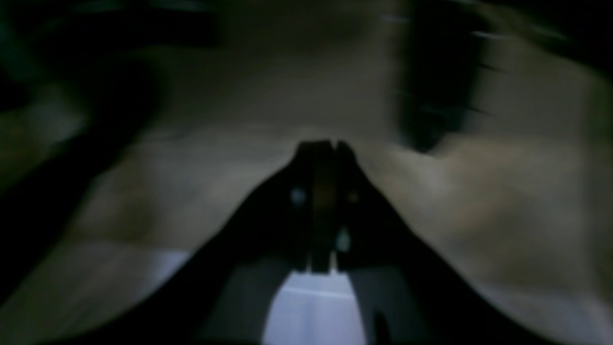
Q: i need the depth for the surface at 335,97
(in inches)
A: Close to 26.1 inches.
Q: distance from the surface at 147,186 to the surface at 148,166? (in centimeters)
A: Straight line: 9.0 centimeters.
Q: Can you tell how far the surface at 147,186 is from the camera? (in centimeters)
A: The surface at 147,186 sits about 93.5 centimeters away.
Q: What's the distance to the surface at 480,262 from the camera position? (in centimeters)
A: Maybe 97.2 centimeters.
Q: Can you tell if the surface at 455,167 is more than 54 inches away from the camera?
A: No
